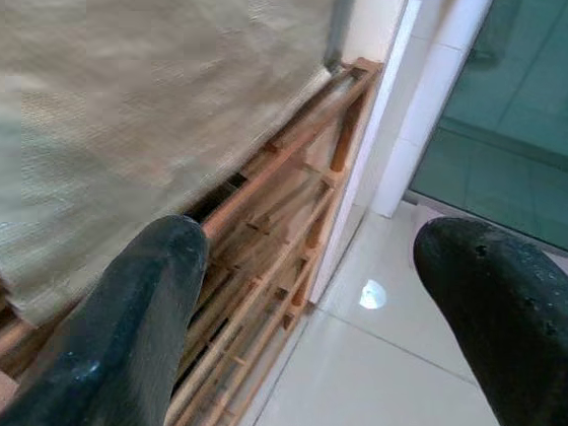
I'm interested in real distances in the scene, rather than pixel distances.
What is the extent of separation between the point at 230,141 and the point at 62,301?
13.0 centimetres

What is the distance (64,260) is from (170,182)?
6.4 centimetres

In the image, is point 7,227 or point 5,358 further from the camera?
point 5,358

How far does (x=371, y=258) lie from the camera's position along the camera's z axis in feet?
3.828

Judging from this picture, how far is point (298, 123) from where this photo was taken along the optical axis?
402 mm

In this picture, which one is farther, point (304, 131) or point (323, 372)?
point (323, 372)

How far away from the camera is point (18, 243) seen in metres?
0.149

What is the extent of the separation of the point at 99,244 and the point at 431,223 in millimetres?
146

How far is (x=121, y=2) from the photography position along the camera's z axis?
142mm

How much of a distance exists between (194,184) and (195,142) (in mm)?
28

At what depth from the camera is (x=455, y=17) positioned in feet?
3.186

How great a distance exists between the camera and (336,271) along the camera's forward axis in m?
1.104

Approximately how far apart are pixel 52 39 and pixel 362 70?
0.493m

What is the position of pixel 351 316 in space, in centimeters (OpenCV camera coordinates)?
(16.4, 25.4, 100.5)

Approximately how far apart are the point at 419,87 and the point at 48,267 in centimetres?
109.2

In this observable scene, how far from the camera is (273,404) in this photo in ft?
2.745

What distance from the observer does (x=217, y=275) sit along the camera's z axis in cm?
48.9

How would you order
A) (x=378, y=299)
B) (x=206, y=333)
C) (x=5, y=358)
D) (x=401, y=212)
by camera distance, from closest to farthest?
1. (x=5, y=358)
2. (x=206, y=333)
3. (x=378, y=299)
4. (x=401, y=212)

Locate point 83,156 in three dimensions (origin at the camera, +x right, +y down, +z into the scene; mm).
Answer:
(-78, -22, 156)

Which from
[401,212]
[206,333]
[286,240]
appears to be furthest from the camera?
[401,212]

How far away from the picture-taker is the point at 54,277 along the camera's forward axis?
16.7cm

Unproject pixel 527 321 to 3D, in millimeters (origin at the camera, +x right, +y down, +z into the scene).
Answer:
(38, 17, 64)

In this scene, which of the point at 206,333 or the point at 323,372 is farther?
the point at 323,372
